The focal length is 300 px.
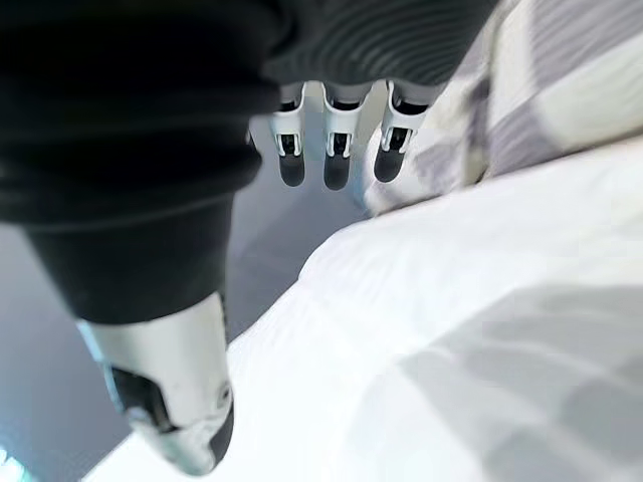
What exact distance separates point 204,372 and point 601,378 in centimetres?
19.6

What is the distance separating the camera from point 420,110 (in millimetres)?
138

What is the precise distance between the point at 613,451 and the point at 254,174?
192 mm

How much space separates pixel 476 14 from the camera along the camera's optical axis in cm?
6.5

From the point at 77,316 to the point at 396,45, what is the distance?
9.0 centimetres

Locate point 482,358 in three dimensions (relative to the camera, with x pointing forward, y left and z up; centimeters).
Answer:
(21.0, -11.7, -7.3)

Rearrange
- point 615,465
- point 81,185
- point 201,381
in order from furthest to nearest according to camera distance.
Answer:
point 615,465
point 201,381
point 81,185

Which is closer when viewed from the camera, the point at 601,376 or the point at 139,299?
the point at 139,299

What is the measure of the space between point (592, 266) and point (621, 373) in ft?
0.284

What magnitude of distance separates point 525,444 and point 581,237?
16.5cm

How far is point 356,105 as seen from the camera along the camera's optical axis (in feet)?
0.510

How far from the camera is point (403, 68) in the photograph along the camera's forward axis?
0.247 feet

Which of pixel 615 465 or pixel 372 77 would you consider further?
pixel 615 465

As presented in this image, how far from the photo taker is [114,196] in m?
0.048

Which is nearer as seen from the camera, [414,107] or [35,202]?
[35,202]

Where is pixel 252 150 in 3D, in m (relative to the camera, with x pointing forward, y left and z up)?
(0.062, 0.012, 0.021)

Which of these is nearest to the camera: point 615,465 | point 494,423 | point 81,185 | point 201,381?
point 81,185

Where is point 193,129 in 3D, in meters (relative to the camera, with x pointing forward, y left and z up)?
(0.051, 0.020, 0.021)

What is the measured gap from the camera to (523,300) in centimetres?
22.2

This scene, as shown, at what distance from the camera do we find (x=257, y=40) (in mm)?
51

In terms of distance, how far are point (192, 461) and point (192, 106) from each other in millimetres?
88

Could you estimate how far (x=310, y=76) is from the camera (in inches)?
2.77

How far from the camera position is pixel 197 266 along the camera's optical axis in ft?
0.207
